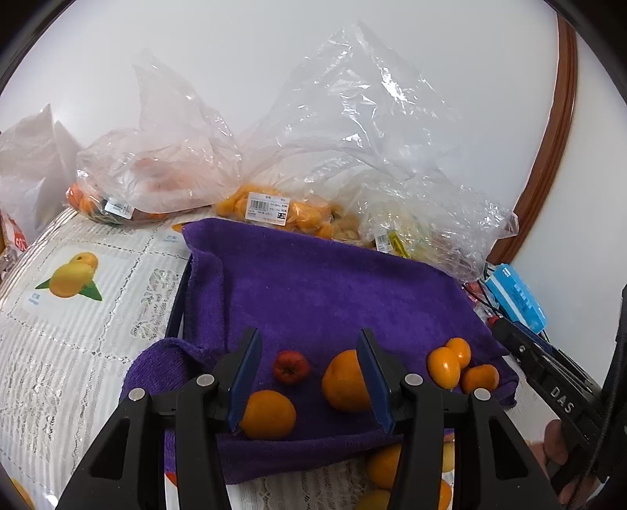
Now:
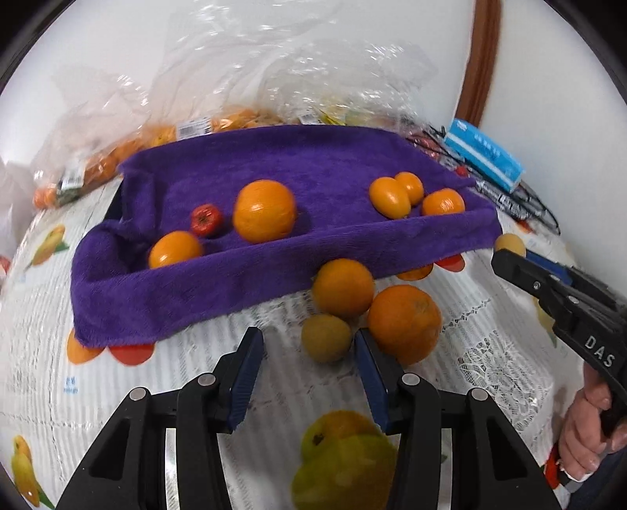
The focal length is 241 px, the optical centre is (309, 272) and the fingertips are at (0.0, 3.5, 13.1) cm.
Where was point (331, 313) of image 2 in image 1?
[382, 489]
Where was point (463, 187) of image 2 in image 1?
[500, 357]
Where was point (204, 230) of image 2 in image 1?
[289, 381]
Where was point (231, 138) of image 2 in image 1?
[310, 246]
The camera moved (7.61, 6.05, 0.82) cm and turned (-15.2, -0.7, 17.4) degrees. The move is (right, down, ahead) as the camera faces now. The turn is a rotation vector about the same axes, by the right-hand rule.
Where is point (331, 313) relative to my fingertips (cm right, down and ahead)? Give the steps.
Match in image 1: (382, 489)
Lens distortion: too large to triangulate
Depth by eye: about 12.3 cm
Right of the camera = (x - centre x) * depth / focal length = (331 - 309) * 12.3 / 241 = 1.1 cm
Down from the camera = (y - centre y) * depth / focal length = (313 - 272) * 12.3 / 241 = 2.1 cm
From the fingertips = (right, down, depth) - fingertips = (1.1, 2.1, 12.3) - (0.0, 3.5, 13.1) = (1.1, -1.4, -0.8) cm
Would the fingertips close on that exact spot? maybe
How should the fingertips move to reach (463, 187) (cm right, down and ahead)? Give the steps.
Match in image 1: (500, 357)
Lens distortion: too large to triangulate
Depth by eye: about 20.5 cm
Right of the camera: about 16.3 cm
Down from the camera: about -9.0 cm
From the fingertips = (right, down, depth) - fingertips = (16.3, -9.0, 20.5) - (0.0, 3.5, 13.1) = (16.3, -12.5, 7.4) cm
Would the fingertips close on that exact spot? no
